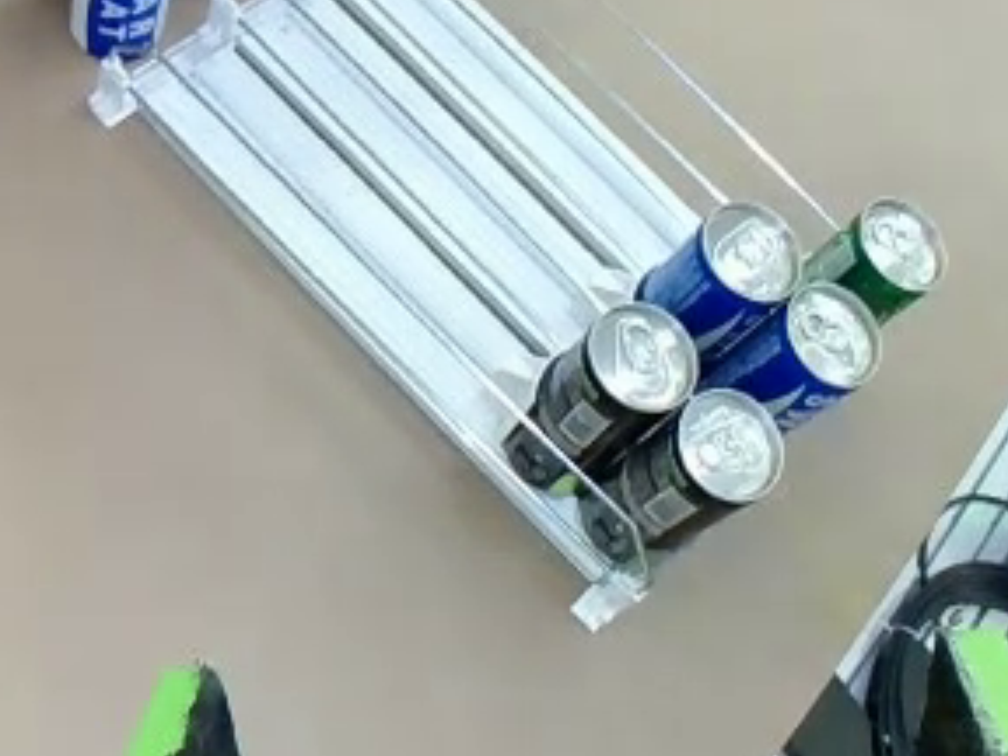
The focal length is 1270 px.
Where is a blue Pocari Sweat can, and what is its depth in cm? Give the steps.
Position in the image: (733, 274)
Edge pixels: (680, 319), (786, 223)
Size in the image = √((786 - 680)² + (319 - 223)²) = 143 px
Physical size ≈ 6.7 cm
Distance = focal length × physical size / size in the image = 1270 × 6.7 / 143 = 59.5 cm
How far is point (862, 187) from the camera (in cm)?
80.9
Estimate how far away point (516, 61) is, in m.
0.75
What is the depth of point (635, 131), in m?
0.76
